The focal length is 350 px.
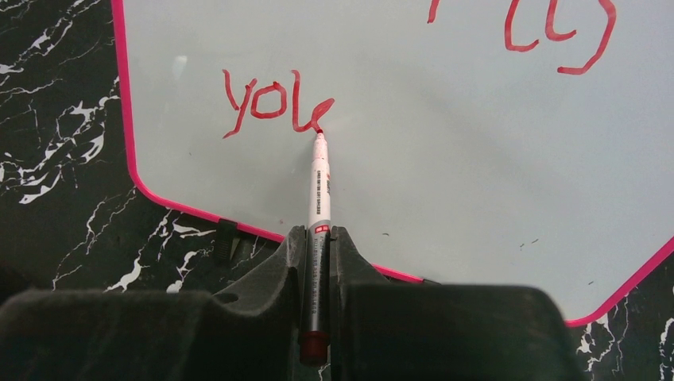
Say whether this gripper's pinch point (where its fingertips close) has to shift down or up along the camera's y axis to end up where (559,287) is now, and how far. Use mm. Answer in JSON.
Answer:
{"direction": "down", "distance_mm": 46}

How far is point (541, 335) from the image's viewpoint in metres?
0.03

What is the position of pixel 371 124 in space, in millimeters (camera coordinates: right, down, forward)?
(19, -40, 197)

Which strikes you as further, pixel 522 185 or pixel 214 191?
pixel 214 191

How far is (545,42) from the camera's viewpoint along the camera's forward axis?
0.16 m

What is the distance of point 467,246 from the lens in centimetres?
22.8

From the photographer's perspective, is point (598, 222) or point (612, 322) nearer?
point (598, 222)

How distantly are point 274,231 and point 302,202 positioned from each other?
0.03 meters

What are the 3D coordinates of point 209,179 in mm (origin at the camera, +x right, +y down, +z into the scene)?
(-87, -10, 234)

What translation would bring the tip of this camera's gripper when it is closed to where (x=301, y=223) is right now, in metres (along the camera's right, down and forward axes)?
(-0.017, 0.003, 0.092)

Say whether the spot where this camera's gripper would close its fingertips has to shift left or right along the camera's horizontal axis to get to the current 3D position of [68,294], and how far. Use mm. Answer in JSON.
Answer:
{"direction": "left", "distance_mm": 19}

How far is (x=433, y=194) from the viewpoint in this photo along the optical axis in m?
0.21

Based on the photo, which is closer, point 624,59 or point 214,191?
point 624,59

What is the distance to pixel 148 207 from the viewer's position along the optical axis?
0.27 m

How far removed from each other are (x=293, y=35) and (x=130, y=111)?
11.9 cm

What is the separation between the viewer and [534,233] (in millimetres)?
215

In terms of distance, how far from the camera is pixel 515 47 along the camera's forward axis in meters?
0.17

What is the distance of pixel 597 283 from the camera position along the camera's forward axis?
0.23 m

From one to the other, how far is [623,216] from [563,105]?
0.269 ft

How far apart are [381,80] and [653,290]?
1.007 ft

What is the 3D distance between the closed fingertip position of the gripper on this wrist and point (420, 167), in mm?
87

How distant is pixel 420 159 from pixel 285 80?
8.9cm

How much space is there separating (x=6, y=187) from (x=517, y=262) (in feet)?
1.27

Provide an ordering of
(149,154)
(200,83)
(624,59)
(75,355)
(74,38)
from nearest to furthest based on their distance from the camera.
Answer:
(75,355)
(624,59)
(200,83)
(149,154)
(74,38)

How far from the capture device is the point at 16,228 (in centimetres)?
26.0

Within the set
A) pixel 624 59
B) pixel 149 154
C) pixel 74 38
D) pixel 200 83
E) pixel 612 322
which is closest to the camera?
pixel 624 59

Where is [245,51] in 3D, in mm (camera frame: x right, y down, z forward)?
(-50, -78, 187)
